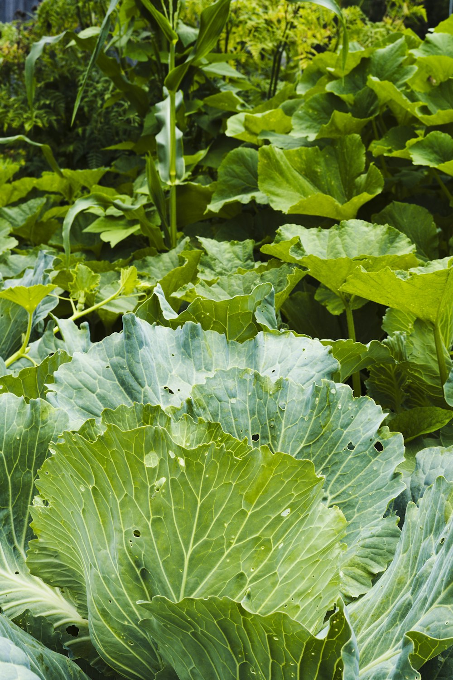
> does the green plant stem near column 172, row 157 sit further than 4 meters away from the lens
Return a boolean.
false
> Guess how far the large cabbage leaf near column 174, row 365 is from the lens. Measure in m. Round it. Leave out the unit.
1.2
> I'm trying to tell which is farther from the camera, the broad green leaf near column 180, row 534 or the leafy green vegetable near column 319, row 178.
leafy green vegetable
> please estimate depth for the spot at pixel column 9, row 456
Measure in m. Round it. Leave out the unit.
1.1
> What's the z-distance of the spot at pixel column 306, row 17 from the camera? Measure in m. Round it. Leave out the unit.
2.4
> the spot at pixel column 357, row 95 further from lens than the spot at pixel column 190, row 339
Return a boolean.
true
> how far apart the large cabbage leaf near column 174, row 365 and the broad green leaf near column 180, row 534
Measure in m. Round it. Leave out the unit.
0.3
